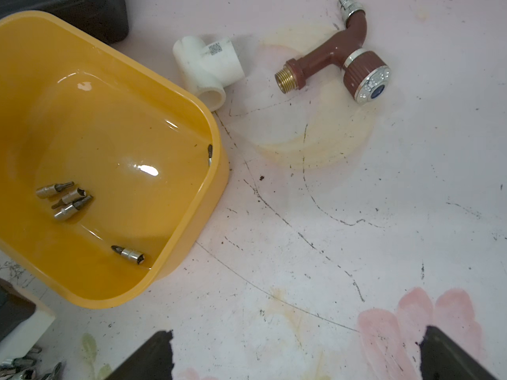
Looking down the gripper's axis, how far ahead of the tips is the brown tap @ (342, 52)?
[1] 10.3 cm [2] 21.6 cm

2

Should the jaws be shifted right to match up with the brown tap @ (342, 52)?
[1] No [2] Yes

2

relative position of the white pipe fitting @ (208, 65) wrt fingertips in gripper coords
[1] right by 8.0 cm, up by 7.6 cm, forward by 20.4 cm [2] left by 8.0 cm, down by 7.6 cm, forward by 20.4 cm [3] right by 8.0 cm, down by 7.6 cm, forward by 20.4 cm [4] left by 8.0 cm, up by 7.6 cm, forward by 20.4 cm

4

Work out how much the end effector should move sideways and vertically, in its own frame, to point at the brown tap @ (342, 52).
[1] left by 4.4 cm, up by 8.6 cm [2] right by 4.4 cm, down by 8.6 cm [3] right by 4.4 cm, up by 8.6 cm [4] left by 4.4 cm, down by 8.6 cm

3

